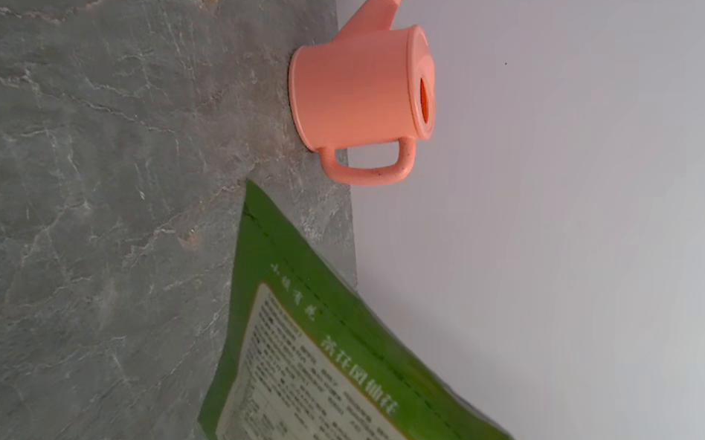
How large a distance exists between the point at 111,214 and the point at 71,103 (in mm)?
53

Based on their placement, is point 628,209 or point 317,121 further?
point 628,209

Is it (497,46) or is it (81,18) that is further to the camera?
(497,46)

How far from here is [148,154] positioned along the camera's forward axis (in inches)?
11.51

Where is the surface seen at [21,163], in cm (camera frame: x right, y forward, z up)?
(-14.3, 22.2, 2.2)

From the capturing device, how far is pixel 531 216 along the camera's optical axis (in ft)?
2.00

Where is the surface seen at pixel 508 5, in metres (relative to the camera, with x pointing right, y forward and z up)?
(0.183, 0.602, 0.233)

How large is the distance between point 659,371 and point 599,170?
0.23m

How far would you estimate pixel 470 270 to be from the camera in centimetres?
63.7

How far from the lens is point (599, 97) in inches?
22.76

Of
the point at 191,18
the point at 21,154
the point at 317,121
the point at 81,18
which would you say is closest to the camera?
the point at 21,154

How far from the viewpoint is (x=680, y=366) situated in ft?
1.87

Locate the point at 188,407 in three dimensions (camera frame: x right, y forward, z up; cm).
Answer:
(-10.2, 30.8, -11.1)

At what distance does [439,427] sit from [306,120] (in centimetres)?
38.7

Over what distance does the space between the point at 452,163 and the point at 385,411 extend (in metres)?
0.54

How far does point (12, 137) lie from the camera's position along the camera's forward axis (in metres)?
0.22

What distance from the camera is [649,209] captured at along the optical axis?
57.0cm

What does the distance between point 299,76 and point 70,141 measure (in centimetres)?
25.4

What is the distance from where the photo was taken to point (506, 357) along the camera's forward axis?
0.63m

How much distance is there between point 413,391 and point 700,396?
620 millimetres

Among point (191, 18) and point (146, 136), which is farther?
point (191, 18)

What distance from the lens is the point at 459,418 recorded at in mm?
107

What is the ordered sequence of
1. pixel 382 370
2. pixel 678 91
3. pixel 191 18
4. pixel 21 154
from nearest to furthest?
pixel 382 370 → pixel 21 154 → pixel 191 18 → pixel 678 91
